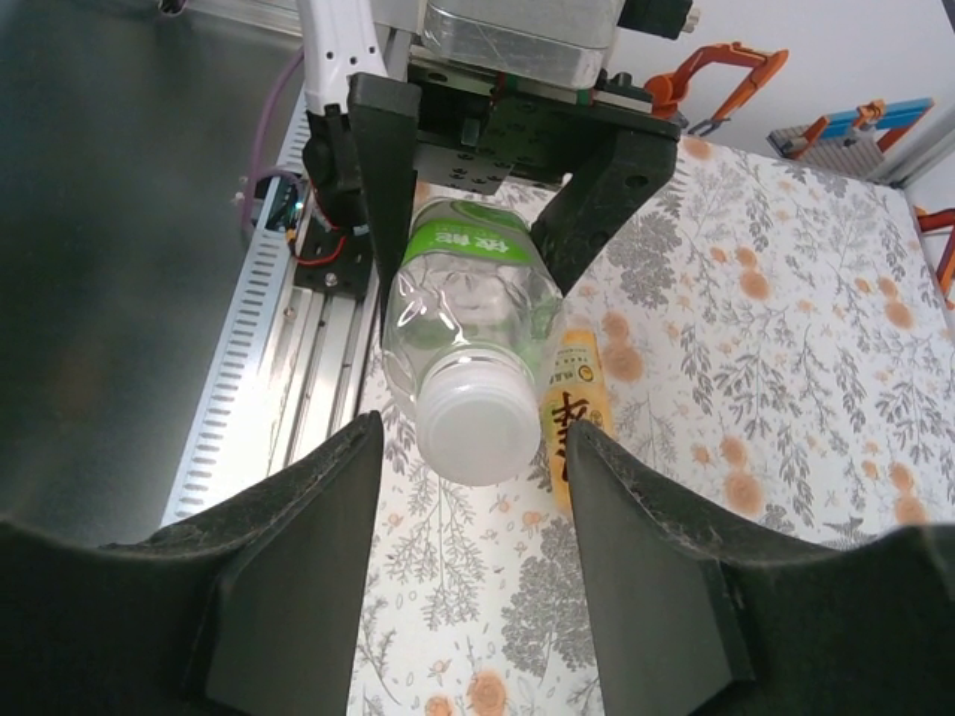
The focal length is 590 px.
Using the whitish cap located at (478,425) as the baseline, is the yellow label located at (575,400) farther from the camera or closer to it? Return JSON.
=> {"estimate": "farther"}
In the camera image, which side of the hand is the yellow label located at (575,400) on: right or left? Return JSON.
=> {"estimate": "right"}
